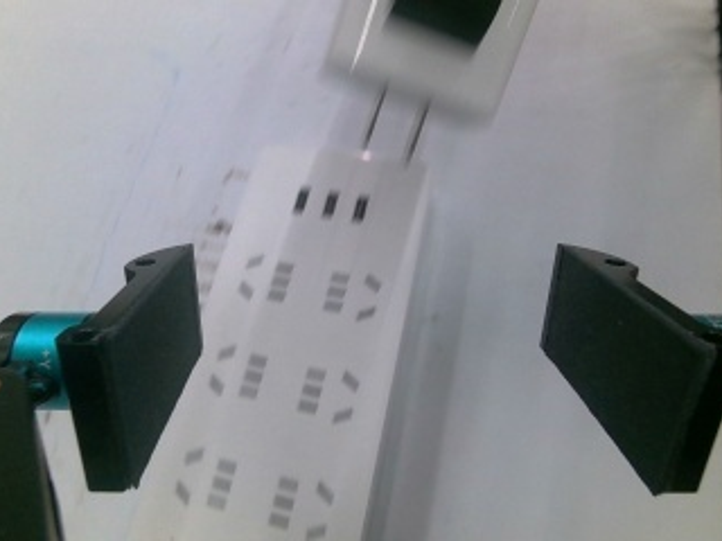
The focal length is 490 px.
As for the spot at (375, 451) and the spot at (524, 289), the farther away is the spot at (524, 289).
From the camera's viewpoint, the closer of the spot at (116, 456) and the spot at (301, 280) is the spot at (116, 456).
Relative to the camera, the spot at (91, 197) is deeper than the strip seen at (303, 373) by 0.082m.
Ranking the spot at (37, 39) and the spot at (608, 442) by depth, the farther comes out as the spot at (37, 39).
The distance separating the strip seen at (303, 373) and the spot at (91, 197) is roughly 0.178m.
